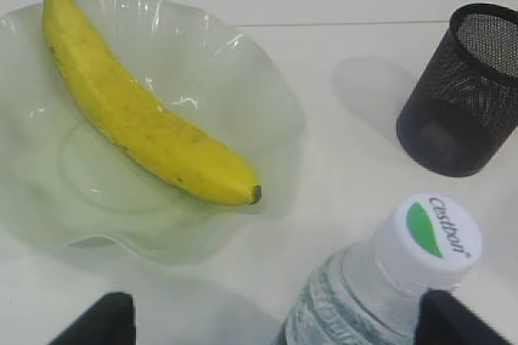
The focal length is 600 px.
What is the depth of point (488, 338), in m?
0.097
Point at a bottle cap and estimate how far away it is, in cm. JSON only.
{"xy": [428, 242], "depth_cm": 19.6}
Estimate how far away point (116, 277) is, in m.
0.356
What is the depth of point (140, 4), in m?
0.431
